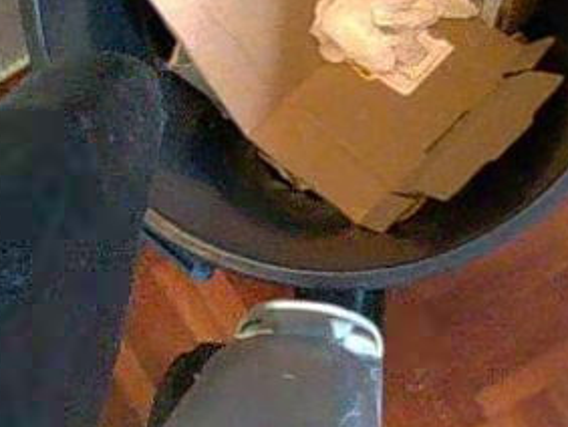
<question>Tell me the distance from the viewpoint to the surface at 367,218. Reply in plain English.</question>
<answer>It's 16.8 in away.</answer>
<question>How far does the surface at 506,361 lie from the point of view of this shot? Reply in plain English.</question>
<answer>Close to 24.8 in.</answer>
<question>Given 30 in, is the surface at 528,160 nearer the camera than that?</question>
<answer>Yep.</answer>
